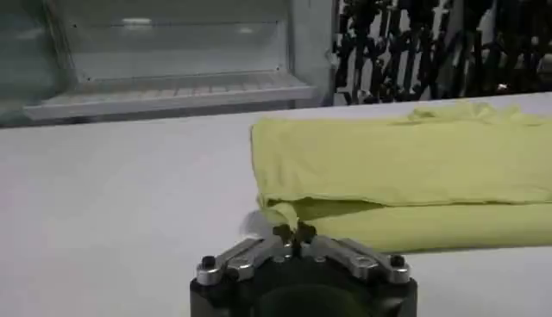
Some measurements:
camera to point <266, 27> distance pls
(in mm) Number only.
1223
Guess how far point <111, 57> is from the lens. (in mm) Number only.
1129
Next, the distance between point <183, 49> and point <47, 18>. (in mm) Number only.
470
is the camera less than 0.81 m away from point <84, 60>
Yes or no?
No.
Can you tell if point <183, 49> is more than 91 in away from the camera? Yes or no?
No.
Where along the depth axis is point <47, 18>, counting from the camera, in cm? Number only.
102.1
